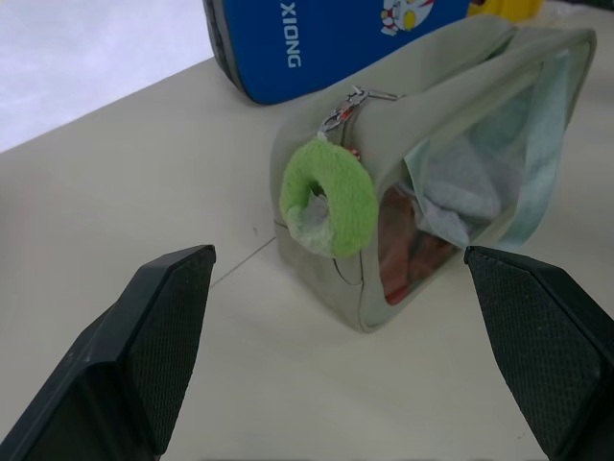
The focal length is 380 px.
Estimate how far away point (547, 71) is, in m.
0.247
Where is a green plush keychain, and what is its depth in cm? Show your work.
Position in the image: (330, 198)
Opposite edges: (300, 244), (357, 158)
Size in the image = sqrt((357 - 300)**2 + (244 - 158)**2) = 103 px
Real size ~ 5.2 cm
Distance = focal length * real size / size in the image = 380 * 5.2 / 103 = 19.2 cm
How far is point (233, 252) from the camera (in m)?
0.342
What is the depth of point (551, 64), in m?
0.245
